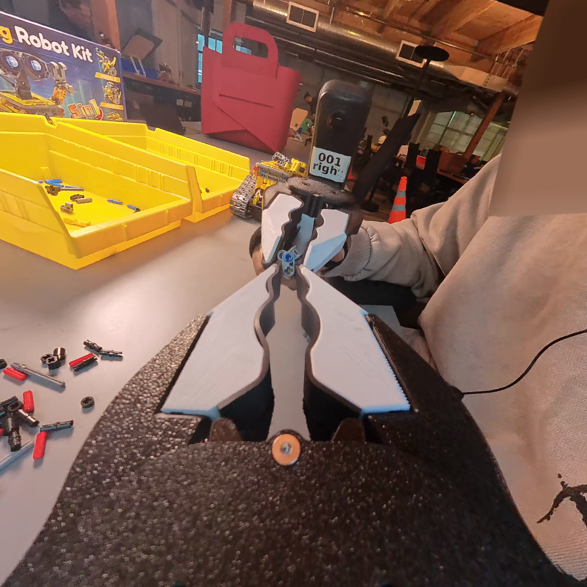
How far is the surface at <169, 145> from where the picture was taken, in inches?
23.3 in

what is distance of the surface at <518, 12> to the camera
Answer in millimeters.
3716 mm

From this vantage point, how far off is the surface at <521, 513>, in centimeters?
15.3 cm

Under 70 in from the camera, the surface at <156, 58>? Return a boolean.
false

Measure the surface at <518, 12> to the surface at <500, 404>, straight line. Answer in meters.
6.445 m

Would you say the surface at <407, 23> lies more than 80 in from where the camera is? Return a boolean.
true

